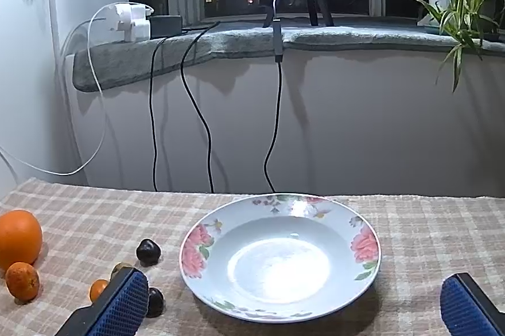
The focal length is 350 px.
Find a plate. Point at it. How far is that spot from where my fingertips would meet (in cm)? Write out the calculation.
Where the fingertips would meet: at (294, 270), depth ≈ 12.9 cm
Plate: at (278, 257), depth ≈ 33.8 cm
Ahead = object depth - fingertip depth = 33.8 - 12.9 = 20.9 cm
Right of the fingertips ≈ -1.5 cm
Down from the fingertips ≈ 4.6 cm
Straight-line distance = √(ahead² + right² + down²) = √(20.9² + (-1.5)² + 4.6²) = 21.5 cm
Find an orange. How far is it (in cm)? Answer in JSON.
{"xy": [23, 280], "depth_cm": 26.3}
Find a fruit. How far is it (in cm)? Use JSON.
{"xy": [16, 239], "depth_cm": 29.5}
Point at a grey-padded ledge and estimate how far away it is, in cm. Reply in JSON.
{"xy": [118, 63], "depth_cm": 57.2}
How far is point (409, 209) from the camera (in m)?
0.416
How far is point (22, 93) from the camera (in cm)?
49.5
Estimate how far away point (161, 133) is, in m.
0.636
